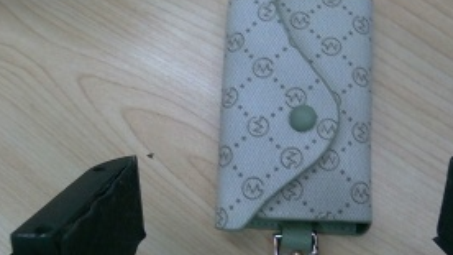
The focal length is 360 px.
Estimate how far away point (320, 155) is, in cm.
13.6
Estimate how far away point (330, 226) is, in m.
0.152
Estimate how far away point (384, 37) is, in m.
0.172
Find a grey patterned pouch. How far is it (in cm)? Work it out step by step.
Position in the image: (294, 153)
Edges: (222, 117), (369, 122)
Apparent size = sqrt((369 - 222)^2 + (122 - 117)^2) = 147 px
Actual size ≈ 6.0 cm
Distance = focal length * actual size / apparent size = 360 * 6.0 / 147 = 14.7 cm
